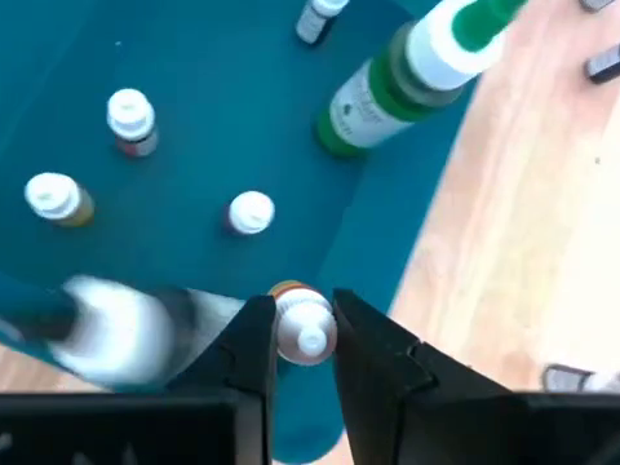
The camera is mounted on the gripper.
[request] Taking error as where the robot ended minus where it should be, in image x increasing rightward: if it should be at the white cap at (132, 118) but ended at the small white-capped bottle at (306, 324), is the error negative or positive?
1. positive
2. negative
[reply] 1
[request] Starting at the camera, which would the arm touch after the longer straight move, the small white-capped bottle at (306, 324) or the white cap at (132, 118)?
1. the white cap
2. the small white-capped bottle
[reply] 1
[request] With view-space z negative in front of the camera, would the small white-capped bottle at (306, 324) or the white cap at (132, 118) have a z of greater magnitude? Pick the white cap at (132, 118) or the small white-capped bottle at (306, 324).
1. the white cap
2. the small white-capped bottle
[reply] 1
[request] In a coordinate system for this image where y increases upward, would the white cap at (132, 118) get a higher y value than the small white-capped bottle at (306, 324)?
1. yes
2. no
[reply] 1
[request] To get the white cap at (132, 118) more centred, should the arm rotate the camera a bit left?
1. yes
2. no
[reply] 1
